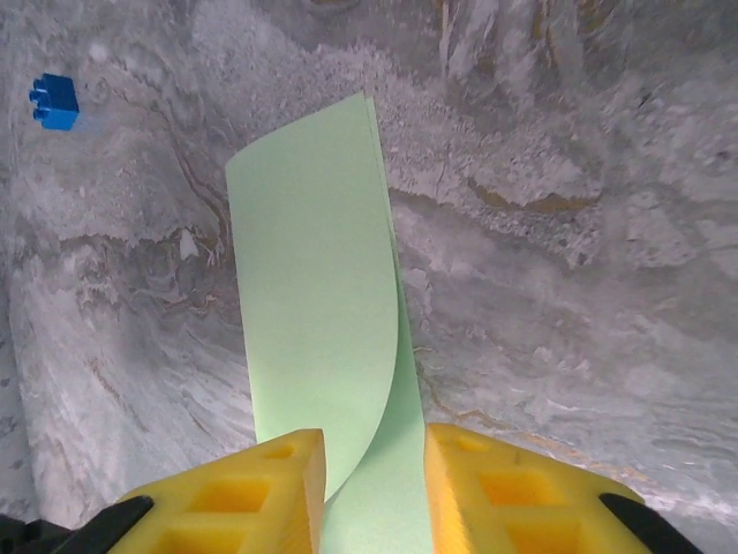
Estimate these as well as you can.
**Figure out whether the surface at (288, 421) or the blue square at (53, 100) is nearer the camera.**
surface at (288, 421)

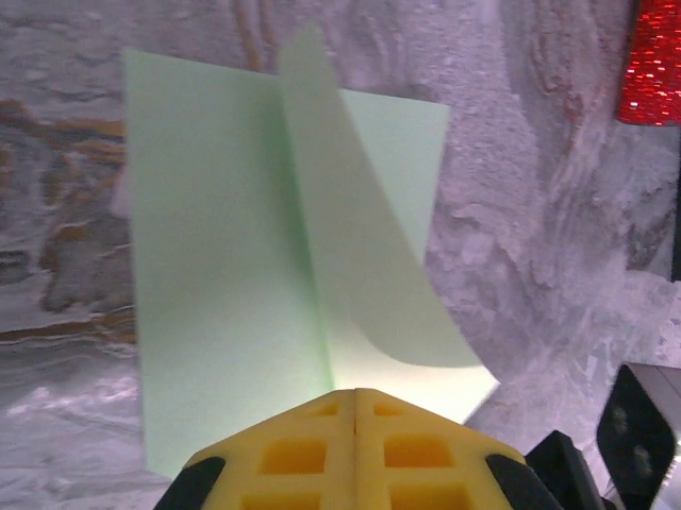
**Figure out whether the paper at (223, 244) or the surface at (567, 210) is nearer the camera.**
paper at (223, 244)

